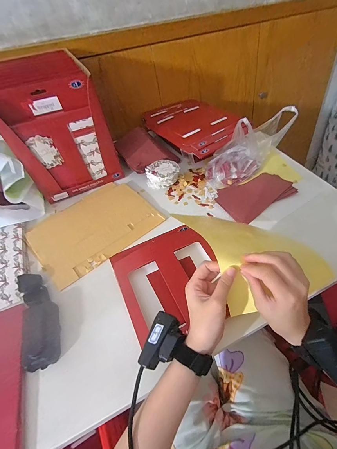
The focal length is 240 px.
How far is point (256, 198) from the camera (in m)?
0.577
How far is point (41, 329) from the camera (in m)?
0.399
